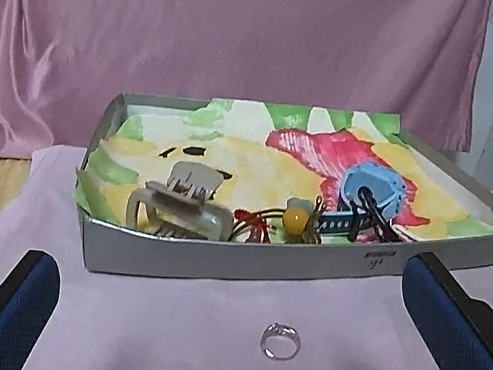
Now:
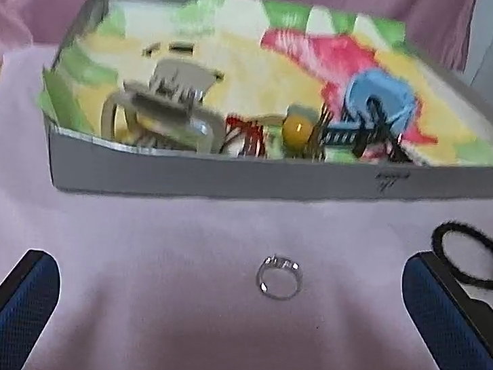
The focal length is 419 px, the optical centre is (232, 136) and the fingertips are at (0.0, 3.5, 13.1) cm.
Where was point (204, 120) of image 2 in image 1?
[214, 214]
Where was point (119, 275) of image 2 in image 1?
[141, 340]
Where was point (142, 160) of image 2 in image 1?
[162, 246]
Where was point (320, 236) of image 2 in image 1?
[317, 309]
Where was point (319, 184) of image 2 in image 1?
[317, 263]
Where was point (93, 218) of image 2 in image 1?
[119, 295]
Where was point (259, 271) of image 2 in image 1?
[262, 337]
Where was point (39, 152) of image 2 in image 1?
[72, 239]
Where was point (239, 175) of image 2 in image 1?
[245, 257]
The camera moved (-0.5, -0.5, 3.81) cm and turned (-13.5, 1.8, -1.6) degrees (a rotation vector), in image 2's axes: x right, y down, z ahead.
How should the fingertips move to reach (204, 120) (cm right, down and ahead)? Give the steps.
In image 1: (214, 214)
Lens distortion: small
Without the rotation = (214, 214) rotated by (13.5, -1.8, 1.6) degrees = (200, 114)
Shift in y = 114 − 120 = -6 px, too small to triangulate
Estimated depth ≈ 21.1 cm
Right of the camera = (x − centre x) × depth ÷ focal length = (204 − 232) × 21.1 ÷ 419 = -1.4 cm
Down from the camera = (y − centre y) × depth ÷ focal length = (120 − 136) × 21.1 ÷ 419 = -0.8 cm
From the fingertips = (right, down, depth) − fingertips = (-1.4, -0.8, 21.1) − (0.0, 3.5, 13.1) = (-1.4, -4.3, 8.0) cm
Between the fingers? no
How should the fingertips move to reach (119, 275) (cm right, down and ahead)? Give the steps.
In image 1: (141, 340)
Lens distortion: too large to triangulate
Estimated depth ≈ 16.5 cm
Right of the camera ≈ -4.8 cm
Down from the camera ≈ 5.9 cm
From the fingertips = (right, down, depth) − fingertips = (-4.8, 5.9, 16.5) − (0.0, 3.5, 13.1) = (-4.8, 2.4, 3.4) cm
Between the fingers? no
